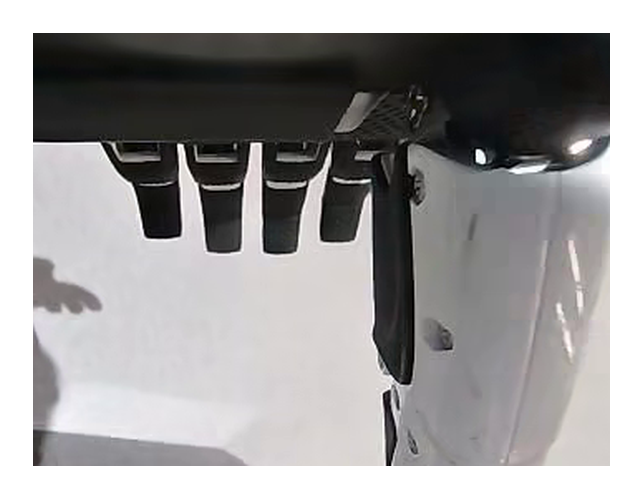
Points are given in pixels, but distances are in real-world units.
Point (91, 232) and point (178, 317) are 0.124 m apart.
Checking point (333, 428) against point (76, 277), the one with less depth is point (76, 277).
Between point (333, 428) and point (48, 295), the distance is 0.369 m.
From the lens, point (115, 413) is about 0.508 m away.
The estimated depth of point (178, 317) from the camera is 0.558 m.
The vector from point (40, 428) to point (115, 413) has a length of 0.070 m.
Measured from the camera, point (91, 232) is 0.517 m away.
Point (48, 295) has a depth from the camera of 0.488 m.
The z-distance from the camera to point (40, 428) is 0.468 m.
